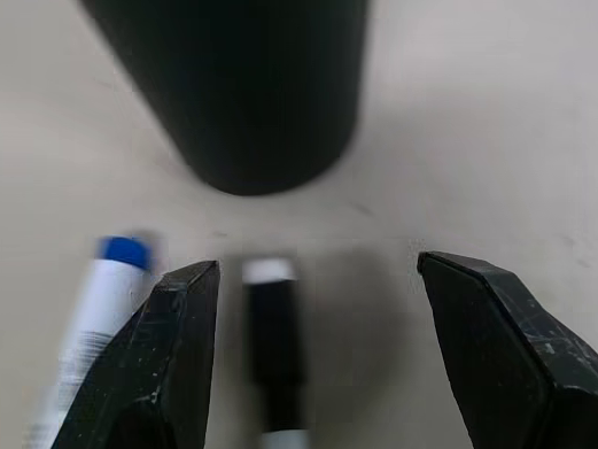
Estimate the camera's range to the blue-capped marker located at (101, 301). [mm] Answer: 117
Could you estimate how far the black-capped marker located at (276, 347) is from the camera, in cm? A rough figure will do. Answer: 11
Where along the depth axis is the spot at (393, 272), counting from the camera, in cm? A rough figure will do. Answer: 12
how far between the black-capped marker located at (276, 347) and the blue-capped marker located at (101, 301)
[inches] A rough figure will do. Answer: 2
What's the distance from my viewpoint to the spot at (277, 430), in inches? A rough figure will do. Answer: 4
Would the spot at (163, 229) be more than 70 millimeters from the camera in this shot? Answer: yes
